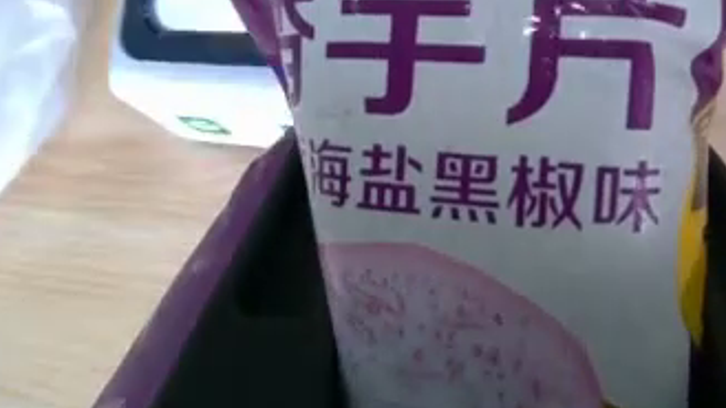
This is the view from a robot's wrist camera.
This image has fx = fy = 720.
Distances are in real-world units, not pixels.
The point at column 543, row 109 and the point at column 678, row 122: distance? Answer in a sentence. It's about 13 mm.
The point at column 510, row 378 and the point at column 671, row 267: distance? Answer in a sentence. It's about 20 mm.
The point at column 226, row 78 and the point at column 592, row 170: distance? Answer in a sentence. It's about 196 mm.
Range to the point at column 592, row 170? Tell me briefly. Depth: 67 mm.
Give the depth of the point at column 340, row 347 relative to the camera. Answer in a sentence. The camera is 79 mm from the point at column 340, row 347.
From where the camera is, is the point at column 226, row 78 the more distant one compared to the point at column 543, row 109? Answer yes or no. Yes
